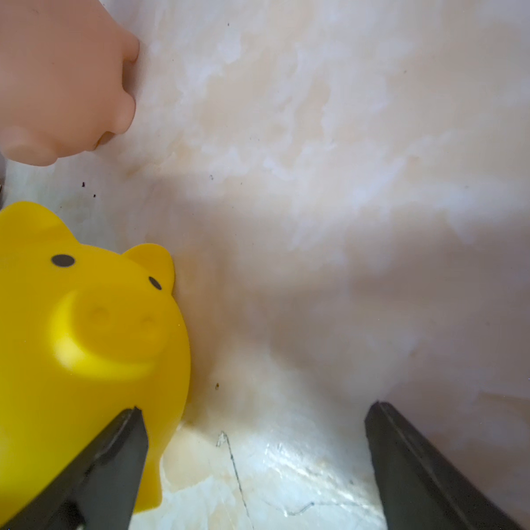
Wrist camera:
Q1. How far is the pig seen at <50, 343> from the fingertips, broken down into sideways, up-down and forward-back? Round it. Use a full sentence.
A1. In the end effector's own frame, reaching the pig seen at <50, 343> takes a move of 7 cm to the left, 2 cm up and 1 cm forward.

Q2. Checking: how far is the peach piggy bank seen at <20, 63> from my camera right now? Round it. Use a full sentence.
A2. The peach piggy bank seen at <20, 63> appears at a camera distance of 16 cm.

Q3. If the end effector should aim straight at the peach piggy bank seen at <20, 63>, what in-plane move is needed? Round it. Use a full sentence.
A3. The end effector points straight at the peach piggy bank seen at <20, 63> after shifting 13 cm to the left and 10 cm up.

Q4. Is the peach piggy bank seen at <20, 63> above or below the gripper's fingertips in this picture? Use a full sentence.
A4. The peach piggy bank seen at <20, 63> appears above the gripper's fingertips in the picture.

